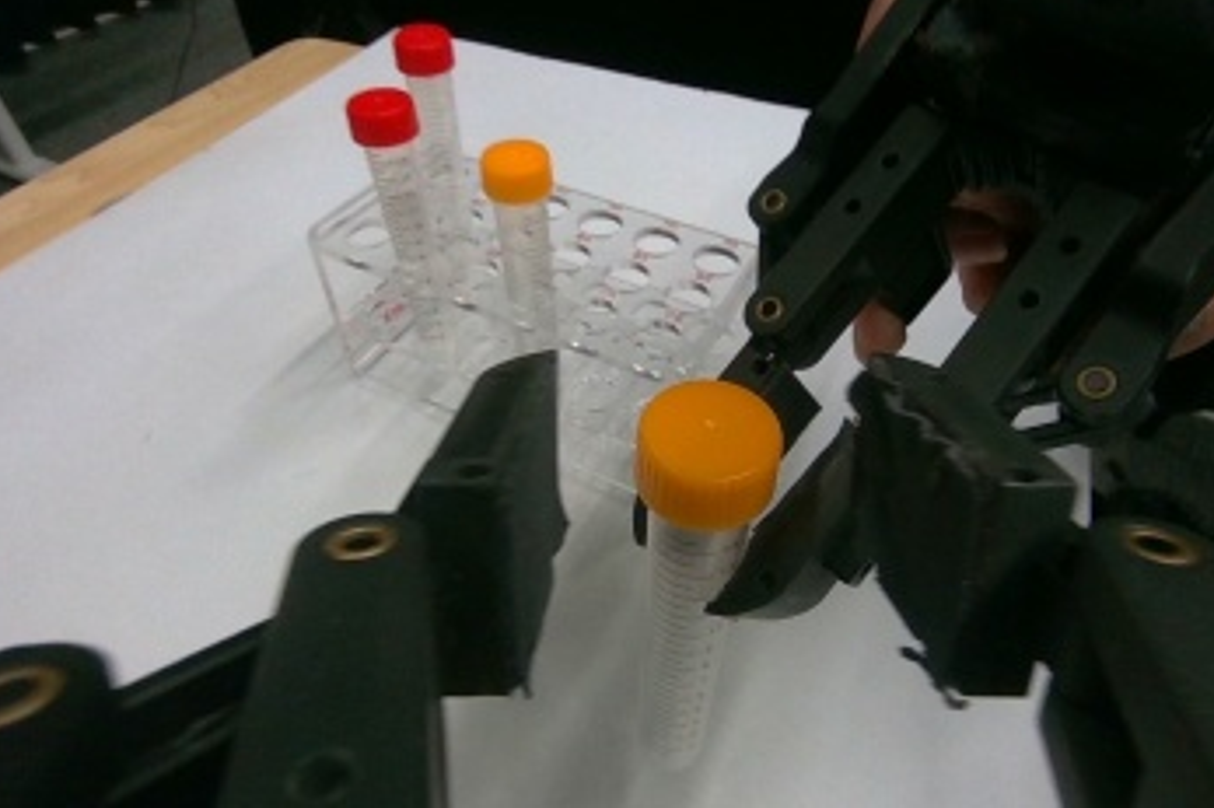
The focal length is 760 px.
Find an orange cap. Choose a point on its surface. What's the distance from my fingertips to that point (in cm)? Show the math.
Where the fingertips would meet: pixel (704, 440), depth ≈ 11.4 cm
Orange cap: pixel (708, 442), depth ≈ 10.7 cm
Ahead = object depth - fingertip depth = 10.7 - 11.4 = -0.7 cm
Right of the fingertips ≈ 0.0 cm
Down from the fingertips ≈ 0.0 cm
Total distance = √(ahead² + right² + down²) = √((-0.7)² + 0.0² + 0.0²) = 0.7 cm
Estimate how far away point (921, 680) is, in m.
0.241
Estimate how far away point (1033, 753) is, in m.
0.226
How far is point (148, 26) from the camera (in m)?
2.037
